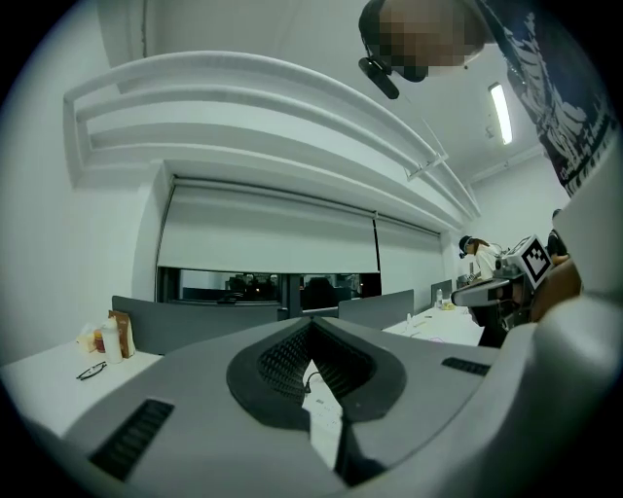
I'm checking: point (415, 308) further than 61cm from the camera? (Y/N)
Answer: Y.
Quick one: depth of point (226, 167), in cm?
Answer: Maybe 77cm.
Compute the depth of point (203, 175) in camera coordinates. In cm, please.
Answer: 80cm or so.
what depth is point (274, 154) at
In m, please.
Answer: It's 0.90m away.
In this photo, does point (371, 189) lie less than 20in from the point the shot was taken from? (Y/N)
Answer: N.
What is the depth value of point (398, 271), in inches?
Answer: Looks like 55in.
